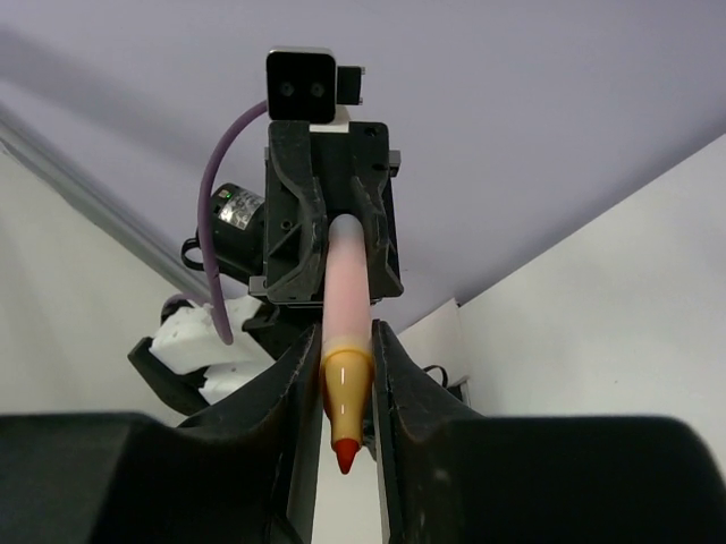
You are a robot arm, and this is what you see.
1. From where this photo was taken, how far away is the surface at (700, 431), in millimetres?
343
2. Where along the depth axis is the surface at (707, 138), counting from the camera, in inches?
22.5
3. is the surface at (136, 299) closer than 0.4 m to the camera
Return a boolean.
False
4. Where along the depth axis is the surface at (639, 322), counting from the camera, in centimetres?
44.9
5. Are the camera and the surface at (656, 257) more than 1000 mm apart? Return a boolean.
False
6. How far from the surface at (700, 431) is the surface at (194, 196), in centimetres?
63.7
